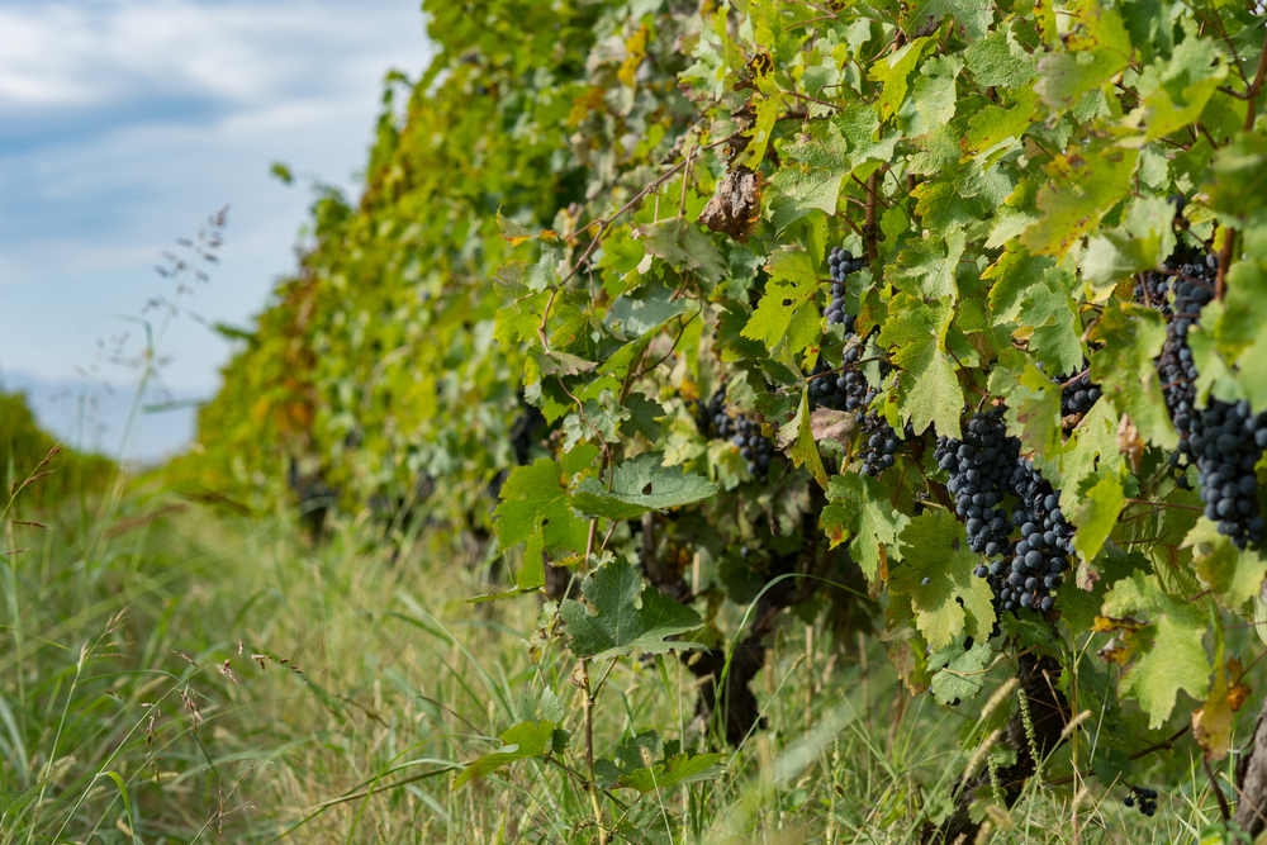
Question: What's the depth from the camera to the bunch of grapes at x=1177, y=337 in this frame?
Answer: Estimated at 1112 mm.

